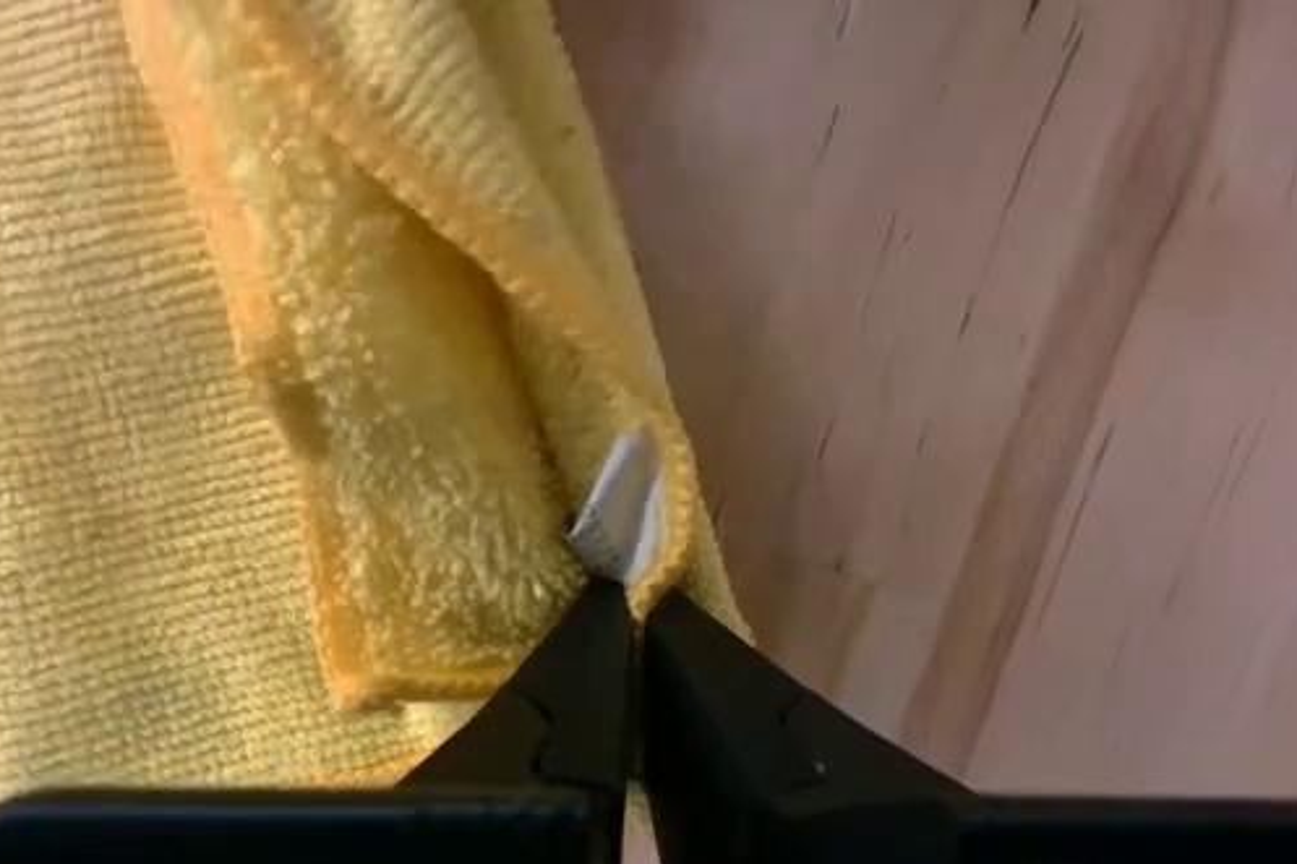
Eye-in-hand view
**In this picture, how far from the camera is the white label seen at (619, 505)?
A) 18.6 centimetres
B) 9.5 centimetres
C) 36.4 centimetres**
B)

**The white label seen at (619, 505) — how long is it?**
1.6 centimetres

